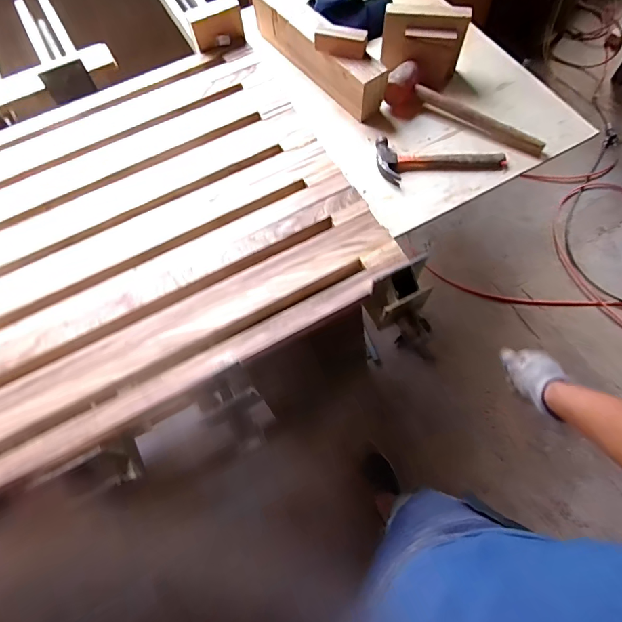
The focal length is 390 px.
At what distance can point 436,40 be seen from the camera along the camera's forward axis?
0.920m

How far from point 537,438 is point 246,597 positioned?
1.217 m

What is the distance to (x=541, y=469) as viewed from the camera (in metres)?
1.431

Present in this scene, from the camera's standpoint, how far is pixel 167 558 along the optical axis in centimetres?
142.5

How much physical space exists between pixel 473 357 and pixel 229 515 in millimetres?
1142

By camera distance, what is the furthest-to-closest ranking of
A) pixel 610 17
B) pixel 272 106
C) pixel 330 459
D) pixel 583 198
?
1. pixel 610 17
2. pixel 583 198
3. pixel 330 459
4. pixel 272 106

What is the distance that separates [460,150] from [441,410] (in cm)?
93.7

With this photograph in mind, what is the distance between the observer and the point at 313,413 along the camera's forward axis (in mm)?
1517

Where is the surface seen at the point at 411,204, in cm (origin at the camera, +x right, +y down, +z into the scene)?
(22.6, -24.0, 87.4)

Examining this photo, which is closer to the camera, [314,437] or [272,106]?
[272,106]

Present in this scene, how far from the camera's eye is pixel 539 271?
1673 millimetres

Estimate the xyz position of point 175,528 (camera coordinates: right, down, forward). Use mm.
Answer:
(-513, 820, 1468)

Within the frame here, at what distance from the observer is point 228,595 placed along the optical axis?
1413mm

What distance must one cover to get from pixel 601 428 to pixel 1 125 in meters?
1.354

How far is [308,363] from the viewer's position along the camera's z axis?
4.866 feet

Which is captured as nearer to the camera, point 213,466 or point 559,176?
point 213,466

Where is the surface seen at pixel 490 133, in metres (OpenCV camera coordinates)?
(0.415, -0.409, 0.897)

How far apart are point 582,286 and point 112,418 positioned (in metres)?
1.800

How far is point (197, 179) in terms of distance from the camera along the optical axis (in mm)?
864

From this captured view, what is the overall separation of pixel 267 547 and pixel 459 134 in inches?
60.21

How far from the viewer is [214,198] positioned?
0.816 m

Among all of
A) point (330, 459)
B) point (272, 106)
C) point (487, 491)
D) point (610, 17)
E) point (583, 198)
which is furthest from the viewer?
point (610, 17)

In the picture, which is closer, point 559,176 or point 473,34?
point 473,34
